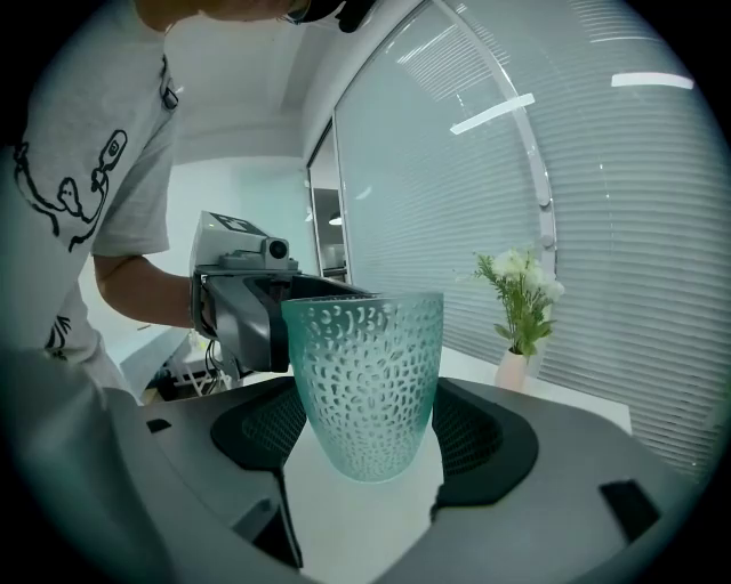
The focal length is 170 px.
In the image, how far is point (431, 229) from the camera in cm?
62.0

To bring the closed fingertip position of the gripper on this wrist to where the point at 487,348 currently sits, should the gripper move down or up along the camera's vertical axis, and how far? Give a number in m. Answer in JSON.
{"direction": "down", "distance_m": 0.141}

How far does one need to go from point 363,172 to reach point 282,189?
1399 millimetres

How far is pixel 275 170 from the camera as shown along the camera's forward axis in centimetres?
170.1

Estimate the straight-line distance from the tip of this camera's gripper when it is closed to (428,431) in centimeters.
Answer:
28.2

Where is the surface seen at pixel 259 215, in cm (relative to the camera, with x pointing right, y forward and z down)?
(-119.8, 170.2, -87.0)

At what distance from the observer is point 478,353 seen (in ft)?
1.74

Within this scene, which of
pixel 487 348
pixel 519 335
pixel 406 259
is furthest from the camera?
pixel 406 259

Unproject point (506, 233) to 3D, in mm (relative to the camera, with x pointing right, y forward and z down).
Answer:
(398, 394, -163)

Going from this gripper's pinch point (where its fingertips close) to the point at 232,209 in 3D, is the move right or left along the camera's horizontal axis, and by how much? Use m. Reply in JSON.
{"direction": "left", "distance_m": 1.487}

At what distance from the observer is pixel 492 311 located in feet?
1.54

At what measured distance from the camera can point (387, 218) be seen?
81.3 centimetres

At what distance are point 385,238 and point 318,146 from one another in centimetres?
151.1

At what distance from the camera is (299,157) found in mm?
1793

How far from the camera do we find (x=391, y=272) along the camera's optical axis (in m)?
0.88

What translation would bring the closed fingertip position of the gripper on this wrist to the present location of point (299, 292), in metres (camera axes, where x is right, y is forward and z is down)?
(-0.054, 0.049, -0.052)

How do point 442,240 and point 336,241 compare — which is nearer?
point 442,240

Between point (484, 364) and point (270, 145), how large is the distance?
2825 mm

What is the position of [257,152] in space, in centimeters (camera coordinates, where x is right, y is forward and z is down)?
(-132.0, 157.7, -171.0)

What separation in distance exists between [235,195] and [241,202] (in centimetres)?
11.5

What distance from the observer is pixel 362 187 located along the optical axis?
3.066ft

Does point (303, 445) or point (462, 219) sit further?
point (462, 219)

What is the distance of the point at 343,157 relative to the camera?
1.05 m

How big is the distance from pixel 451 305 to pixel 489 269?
0.35 meters

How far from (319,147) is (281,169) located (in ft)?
1.92

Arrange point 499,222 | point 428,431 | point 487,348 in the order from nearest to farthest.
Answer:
point 428,431 → point 499,222 → point 487,348

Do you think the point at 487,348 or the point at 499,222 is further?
the point at 487,348
